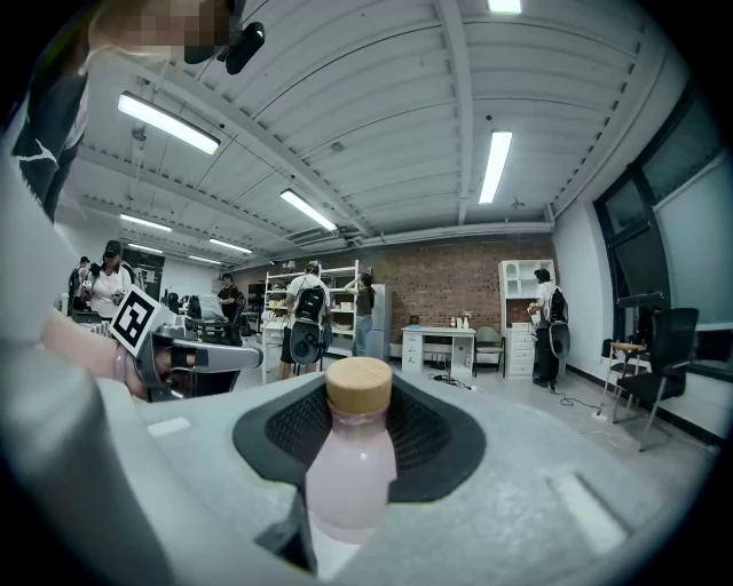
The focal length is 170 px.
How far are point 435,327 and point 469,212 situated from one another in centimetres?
226.6

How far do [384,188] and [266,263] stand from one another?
4.482 meters

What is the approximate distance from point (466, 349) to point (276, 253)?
5684mm

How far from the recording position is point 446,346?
291.3 centimetres

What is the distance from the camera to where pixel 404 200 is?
2721 mm

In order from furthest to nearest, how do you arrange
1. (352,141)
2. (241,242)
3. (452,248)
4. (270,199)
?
(241,242) → (452,248) → (270,199) → (352,141)

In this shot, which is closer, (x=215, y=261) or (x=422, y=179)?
(x=422, y=179)

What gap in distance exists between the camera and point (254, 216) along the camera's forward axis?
316.5cm

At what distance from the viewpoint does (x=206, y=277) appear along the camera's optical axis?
16.582 feet

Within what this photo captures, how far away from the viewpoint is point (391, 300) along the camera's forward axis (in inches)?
134.48

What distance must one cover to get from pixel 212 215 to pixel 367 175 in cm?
340.1

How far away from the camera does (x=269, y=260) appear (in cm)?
489.1

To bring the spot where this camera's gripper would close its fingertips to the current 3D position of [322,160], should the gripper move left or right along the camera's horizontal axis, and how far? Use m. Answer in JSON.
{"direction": "left", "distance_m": 0.531}

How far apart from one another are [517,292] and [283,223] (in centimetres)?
482.2

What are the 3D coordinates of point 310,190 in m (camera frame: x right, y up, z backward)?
(-0.854, 1.591, -2.483)

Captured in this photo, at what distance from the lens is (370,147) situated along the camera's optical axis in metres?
1.681

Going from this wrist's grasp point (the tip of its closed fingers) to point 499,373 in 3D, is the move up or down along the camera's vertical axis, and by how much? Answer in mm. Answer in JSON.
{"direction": "down", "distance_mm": 1302}

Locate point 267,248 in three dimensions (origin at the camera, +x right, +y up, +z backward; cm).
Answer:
(-305.8, 130.8, -499.0)

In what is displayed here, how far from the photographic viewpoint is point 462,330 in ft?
8.657

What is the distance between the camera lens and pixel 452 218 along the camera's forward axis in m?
3.097

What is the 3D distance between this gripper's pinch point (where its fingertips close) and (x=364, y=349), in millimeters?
3037

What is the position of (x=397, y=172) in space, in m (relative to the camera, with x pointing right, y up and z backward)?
(0.452, 1.607, -2.077)

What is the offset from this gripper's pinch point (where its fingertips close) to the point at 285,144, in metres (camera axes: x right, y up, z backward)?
(-0.913, 1.756, -1.468)

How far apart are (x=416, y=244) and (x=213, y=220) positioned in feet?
15.124

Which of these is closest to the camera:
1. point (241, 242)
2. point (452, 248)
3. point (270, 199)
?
point (270, 199)

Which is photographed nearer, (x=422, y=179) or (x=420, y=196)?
(x=422, y=179)
